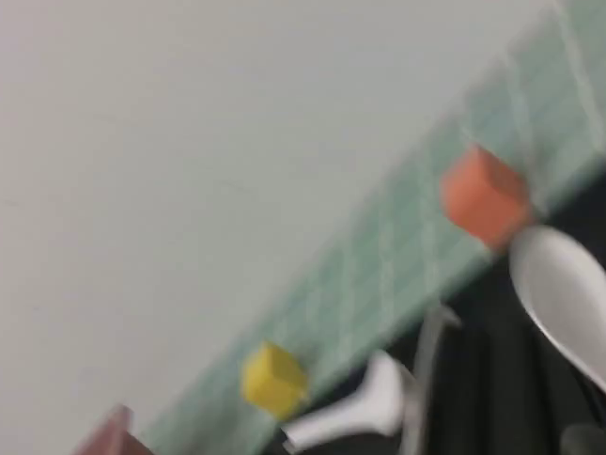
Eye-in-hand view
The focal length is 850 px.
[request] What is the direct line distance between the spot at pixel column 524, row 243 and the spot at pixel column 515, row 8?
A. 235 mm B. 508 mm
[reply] A. 235 mm
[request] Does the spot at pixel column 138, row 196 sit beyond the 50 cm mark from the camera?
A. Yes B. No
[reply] A. Yes
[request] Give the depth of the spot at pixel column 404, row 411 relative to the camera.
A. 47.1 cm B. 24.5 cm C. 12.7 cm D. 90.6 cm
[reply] A. 47.1 cm
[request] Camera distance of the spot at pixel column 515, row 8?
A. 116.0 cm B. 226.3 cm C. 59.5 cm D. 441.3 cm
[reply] C. 59.5 cm
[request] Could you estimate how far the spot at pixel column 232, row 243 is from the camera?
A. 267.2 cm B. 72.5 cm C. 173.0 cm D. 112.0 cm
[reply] B. 72.5 cm
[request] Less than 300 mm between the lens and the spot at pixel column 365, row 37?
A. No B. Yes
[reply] A. No
